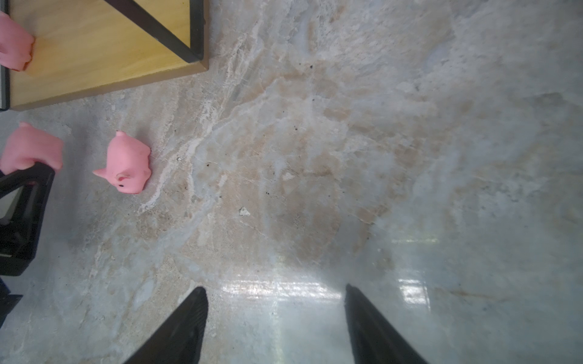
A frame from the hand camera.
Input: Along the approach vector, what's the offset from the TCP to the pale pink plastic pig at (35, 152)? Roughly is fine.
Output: about 4 in
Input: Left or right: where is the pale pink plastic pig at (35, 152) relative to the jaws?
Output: left
